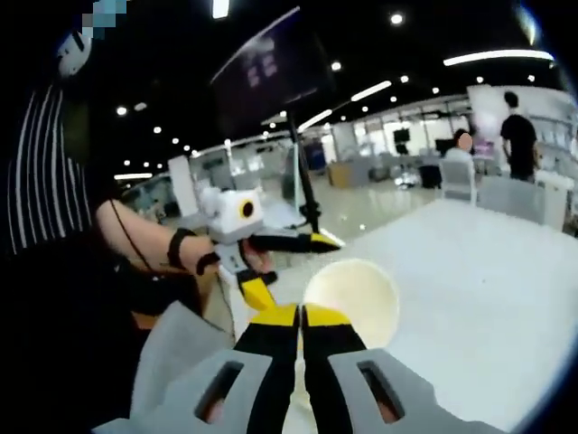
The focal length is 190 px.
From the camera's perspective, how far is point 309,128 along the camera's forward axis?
18.270 ft

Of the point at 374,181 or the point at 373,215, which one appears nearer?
the point at 373,215

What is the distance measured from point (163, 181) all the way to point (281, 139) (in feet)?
13.926

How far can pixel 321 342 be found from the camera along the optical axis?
0.246 ft

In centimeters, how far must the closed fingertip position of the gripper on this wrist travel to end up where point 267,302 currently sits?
7.2

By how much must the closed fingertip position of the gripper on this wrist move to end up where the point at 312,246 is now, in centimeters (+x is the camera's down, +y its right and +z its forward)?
(-1.5, 0.9, 16.9)

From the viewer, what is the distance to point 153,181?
5019 mm

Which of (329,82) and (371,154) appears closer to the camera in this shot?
(329,82)

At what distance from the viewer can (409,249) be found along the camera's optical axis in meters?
0.578

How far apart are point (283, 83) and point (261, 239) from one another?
509 mm

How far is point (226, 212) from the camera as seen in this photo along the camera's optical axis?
0.243 metres

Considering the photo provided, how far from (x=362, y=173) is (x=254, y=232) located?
557.9 cm

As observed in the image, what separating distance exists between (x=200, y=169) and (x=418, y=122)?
708.8 cm

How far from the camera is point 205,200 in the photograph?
24.7 cm

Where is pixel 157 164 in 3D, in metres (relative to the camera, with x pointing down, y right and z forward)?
(-2.026, -5.089, 5.334)

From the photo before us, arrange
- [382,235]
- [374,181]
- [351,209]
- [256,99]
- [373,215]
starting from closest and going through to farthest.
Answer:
[256,99], [382,235], [373,215], [351,209], [374,181]

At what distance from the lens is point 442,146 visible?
12.140ft

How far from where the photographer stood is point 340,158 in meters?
5.776

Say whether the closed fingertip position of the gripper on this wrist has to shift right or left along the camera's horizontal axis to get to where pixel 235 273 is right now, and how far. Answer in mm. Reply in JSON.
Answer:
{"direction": "left", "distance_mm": 85}

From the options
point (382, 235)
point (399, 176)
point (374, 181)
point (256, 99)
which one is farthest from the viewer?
point (374, 181)

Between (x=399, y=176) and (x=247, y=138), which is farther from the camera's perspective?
(x=247, y=138)

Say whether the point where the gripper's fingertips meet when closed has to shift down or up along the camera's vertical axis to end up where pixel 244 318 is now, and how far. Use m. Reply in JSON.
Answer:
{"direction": "down", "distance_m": 0.205}

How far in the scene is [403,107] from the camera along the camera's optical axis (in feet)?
14.663

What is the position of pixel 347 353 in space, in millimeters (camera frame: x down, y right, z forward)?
(54, 20, 63)

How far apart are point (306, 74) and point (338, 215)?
11.192 ft

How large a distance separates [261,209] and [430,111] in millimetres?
6168

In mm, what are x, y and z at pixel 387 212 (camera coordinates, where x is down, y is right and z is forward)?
(-156, 1665, 3330)
